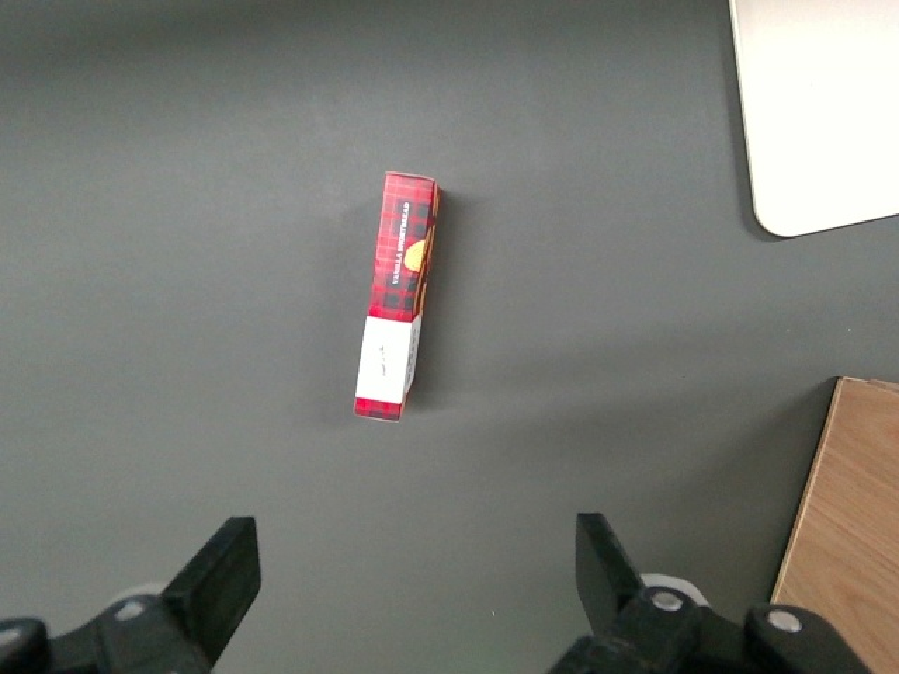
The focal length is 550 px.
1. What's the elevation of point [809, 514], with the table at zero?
roughly 2.9 cm
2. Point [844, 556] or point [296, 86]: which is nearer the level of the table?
point [296, 86]
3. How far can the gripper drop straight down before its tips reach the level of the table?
roughly 41.0 cm
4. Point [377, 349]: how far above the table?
roughly 9.9 cm
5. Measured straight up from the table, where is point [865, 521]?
roughly 9.4 cm
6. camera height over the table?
roughly 56.1 cm
